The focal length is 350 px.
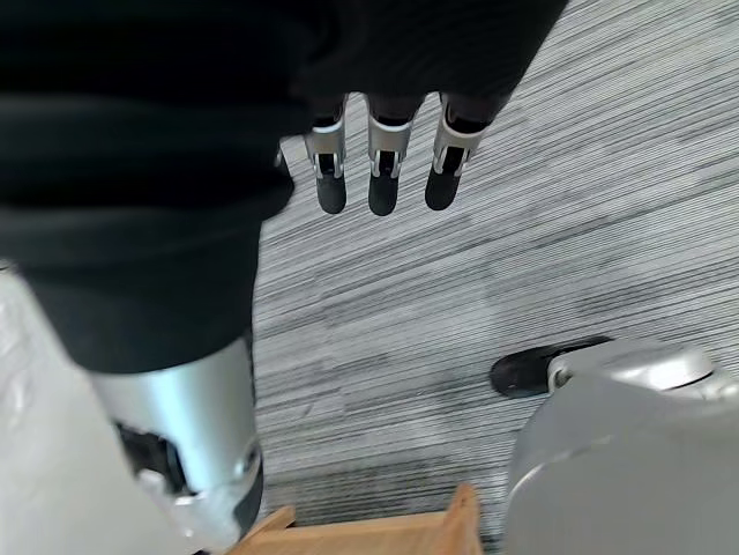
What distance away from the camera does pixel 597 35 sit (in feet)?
1.974

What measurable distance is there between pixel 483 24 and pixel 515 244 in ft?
1.905

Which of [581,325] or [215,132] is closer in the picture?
[215,132]

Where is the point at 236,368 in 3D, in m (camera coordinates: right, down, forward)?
(-0.031, 0.019, 0.087)

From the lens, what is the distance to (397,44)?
0.065 meters

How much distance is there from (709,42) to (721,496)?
0.759 metres

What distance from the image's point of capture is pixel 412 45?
6.7cm

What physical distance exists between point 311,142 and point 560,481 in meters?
0.192

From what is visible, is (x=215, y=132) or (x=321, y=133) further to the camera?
(x=321, y=133)

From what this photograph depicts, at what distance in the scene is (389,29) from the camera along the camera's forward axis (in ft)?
0.204

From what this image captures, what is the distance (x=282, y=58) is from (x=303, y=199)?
2.500 feet

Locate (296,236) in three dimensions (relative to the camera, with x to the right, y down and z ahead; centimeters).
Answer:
(-14.3, -12.2, 77.9)

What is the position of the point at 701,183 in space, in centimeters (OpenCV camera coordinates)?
(50.9, -16.0, 51.3)

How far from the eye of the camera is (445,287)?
63.0 centimetres

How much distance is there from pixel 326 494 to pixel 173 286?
693 mm

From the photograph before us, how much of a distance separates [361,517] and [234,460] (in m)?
0.616

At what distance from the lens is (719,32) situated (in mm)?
526

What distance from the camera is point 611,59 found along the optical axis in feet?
1.926

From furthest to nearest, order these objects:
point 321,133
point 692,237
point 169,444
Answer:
point 692,237
point 321,133
point 169,444

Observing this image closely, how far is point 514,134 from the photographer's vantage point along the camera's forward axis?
0.630 m

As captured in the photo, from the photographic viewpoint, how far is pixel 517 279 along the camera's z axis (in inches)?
23.11

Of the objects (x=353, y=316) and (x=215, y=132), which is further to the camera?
(x=353, y=316)

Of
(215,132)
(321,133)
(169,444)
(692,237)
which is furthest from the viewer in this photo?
(692,237)
